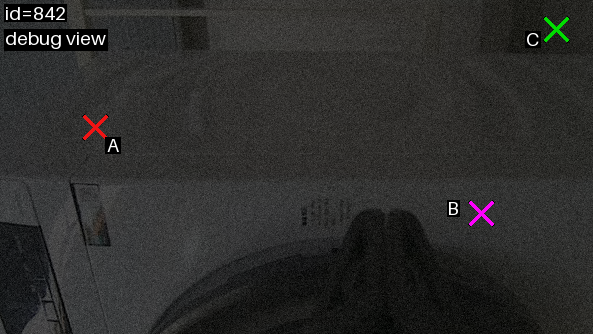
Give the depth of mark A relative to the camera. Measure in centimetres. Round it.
About 56 cm.
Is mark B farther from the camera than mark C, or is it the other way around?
Mark C.
